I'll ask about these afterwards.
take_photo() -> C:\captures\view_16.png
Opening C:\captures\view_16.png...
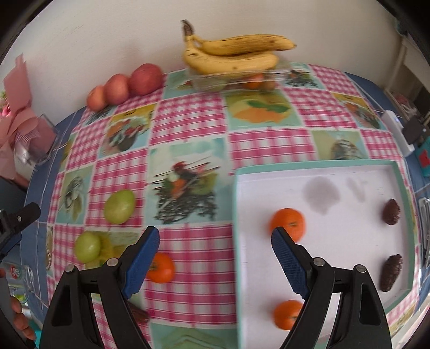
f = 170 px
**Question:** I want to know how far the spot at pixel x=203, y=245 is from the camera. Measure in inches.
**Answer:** About 7.0 inches

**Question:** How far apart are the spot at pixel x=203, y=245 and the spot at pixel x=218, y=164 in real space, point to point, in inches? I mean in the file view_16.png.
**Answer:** About 4.1 inches

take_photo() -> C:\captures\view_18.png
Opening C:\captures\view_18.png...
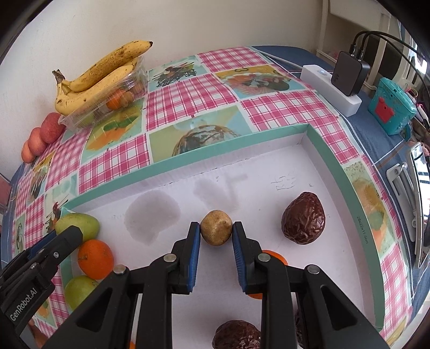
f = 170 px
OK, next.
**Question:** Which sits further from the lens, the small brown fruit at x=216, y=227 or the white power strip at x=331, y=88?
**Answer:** The white power strip

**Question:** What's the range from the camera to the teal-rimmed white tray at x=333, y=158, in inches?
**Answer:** About 4.7 inches

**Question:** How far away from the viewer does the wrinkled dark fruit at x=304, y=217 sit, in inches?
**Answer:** About 3.9 inches

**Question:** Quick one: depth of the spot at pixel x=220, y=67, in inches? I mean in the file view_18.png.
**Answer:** About 10.2 inches

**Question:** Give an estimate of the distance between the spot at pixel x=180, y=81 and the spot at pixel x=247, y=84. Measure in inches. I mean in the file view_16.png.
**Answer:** About 6.3 inches

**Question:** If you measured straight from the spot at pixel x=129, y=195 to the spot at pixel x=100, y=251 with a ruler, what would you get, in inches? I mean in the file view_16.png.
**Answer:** About 4.2 inches

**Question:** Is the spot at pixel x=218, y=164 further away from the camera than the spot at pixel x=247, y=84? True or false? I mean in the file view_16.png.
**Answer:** False

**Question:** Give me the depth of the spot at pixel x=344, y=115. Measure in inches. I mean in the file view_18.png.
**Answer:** About 6.9 inches

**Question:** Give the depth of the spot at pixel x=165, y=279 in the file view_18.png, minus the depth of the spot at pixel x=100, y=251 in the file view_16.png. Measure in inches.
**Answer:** -4.9 inches

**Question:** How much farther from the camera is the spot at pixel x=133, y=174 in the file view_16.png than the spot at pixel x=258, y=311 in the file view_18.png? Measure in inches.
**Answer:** 5.1 inches

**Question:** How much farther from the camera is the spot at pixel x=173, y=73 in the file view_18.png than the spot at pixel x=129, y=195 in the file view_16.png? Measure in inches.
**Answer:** 3.2 inches

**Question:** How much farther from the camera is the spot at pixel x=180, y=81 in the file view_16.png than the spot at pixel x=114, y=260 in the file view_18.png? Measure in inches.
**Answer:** 7.4 inches

